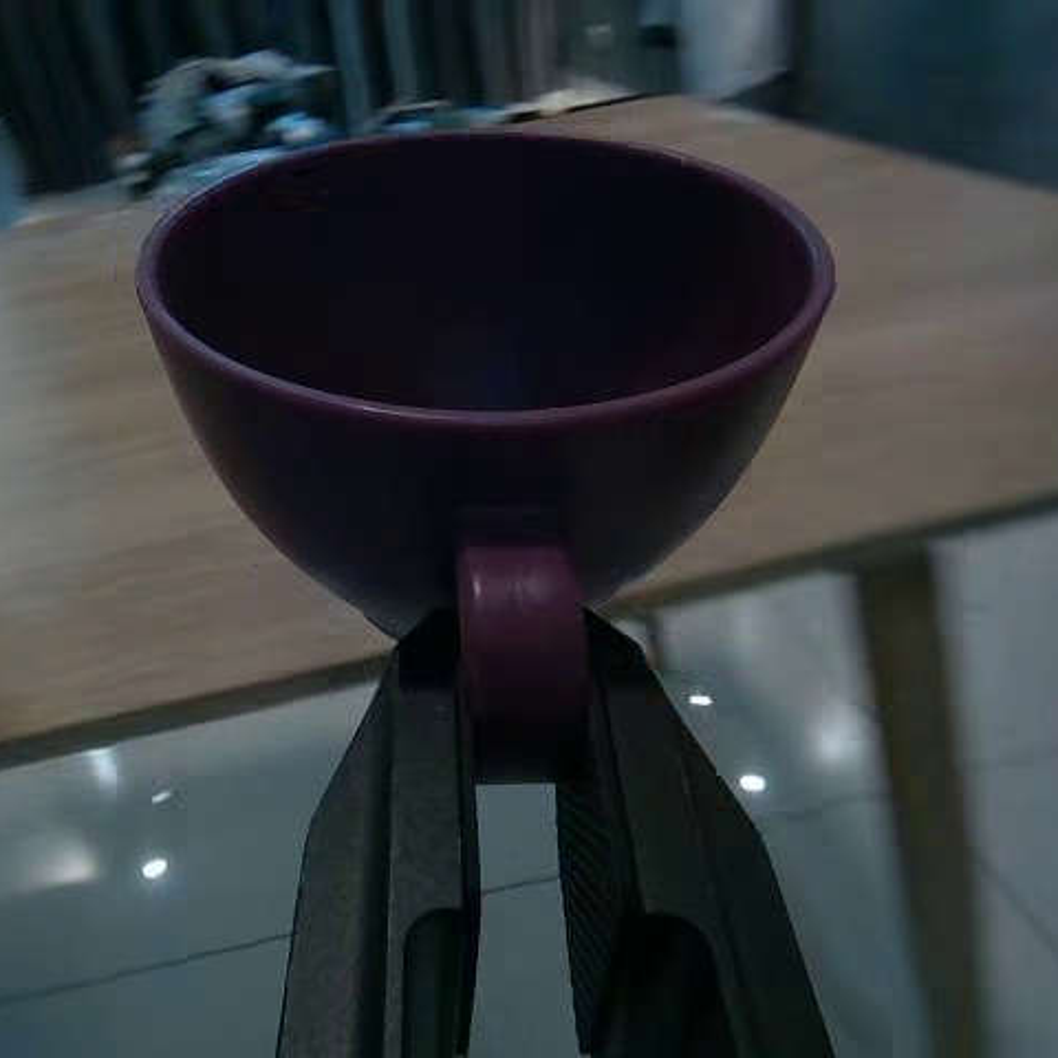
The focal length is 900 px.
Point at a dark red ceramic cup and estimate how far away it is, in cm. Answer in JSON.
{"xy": [479, 364], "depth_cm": 17.1}
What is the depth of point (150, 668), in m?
0.279
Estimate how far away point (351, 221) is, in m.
0.155
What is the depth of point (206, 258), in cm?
13.0
